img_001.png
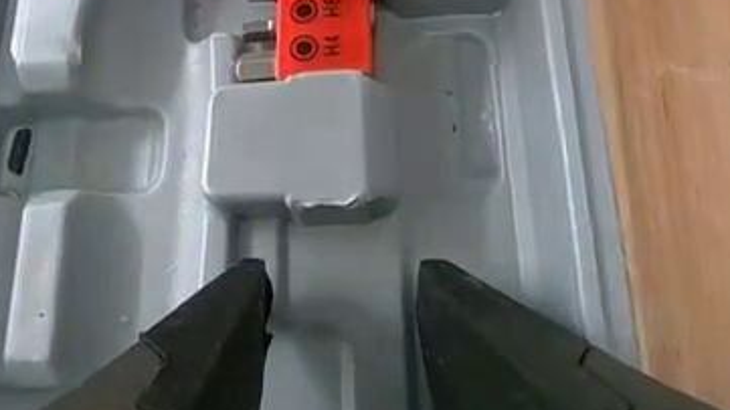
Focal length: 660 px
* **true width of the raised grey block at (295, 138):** 1.2 inches.
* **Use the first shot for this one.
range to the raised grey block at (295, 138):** 4.1 inches.
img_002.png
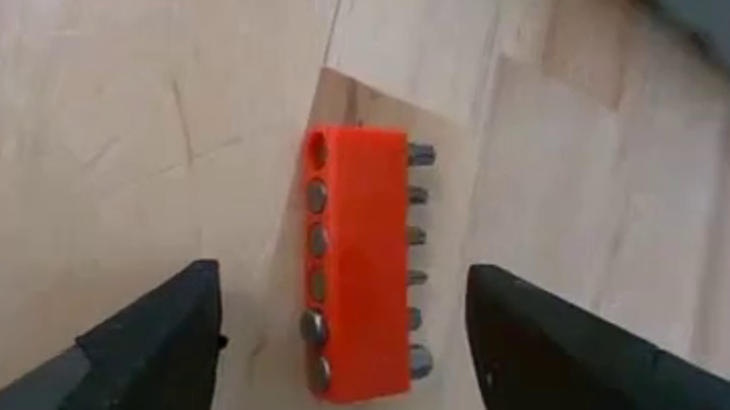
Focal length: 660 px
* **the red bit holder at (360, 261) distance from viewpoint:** 4.5 inches.
